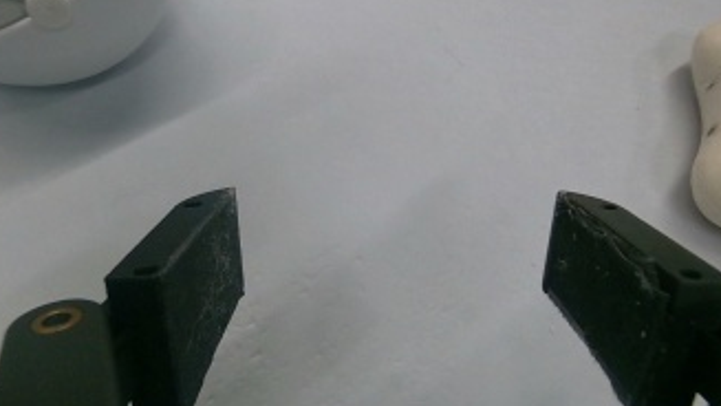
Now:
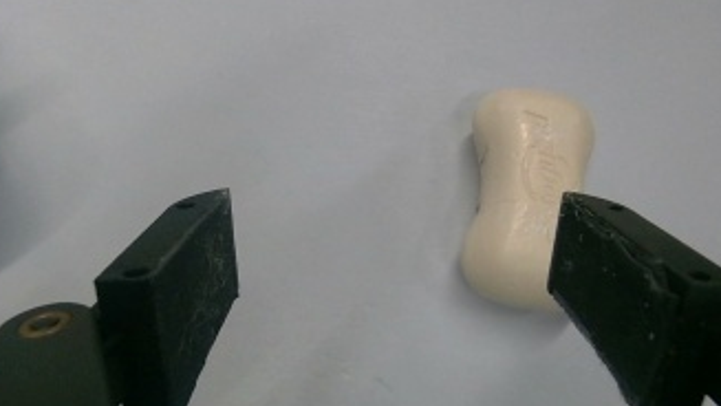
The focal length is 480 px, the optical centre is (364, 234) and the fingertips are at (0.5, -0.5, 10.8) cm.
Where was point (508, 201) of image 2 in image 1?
out of view
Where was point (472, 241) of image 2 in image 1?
[711, 161]
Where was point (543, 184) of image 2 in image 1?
out of view
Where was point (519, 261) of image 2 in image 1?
out of view
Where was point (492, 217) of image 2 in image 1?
out of view
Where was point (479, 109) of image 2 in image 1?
[709, 31]
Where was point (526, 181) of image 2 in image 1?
out of view
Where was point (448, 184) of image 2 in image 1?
[656, 113]
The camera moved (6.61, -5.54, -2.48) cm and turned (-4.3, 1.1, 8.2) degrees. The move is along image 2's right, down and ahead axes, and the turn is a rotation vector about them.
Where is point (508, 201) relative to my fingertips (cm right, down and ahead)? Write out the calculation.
In image 1: out of view, so can't triangulate
Estimated depth ≈ 17.8 cm
Right of the camera = (x - centre x) · depth / focal length = (508 - 364) · 17.8 / 480 = 5.3 cm
Down from the camera = (y - centre y) · depth / focal length = (201 - 234) · 17.8 / 480 = -1.2 cm
Offset = (right, down, depth) - fingertips = (5.3, -1.2, 17.8) - (0.5, -0.5, 10.8) = (4.8, -0.7, 7.0) cm
Is that point where the fingertips would close? no
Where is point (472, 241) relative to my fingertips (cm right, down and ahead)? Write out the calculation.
In image 1: (711, 161)
Lens distortion: small
Corrected for the turn = (711, 161) rotated by (4.3, -1.1, -8.2) degrees = (687, 76)
Shift in x = 687 - 472 = 215 px
Pixels from centre = 687 - 364 = 323 px
Depth = (focal length · move right - pixels from centre · move ahead) / shift = (480 · 6.61 - 323 · (-2.48)) / 215 = (3172.8 - (-801.04)) / 215 = 3973.84 / 215 = 18.5 cm
Right of the camera = (x - centre x) · depth / focal length = (472 - 364) · 18.5 / 480 = 4.2 cm
Down from the camera = (y - centre y) · depth / focal length = (241 - 234) · 18.5 / 480 = 0.3 cm
Offset = (right, down, depth) - fingertips = (4.2, 0.3, 18.5) - (0.5, -0.5, 10.8) = (3.7, 0.8, 7.7) cm
Is that point where the fingertips would close? no
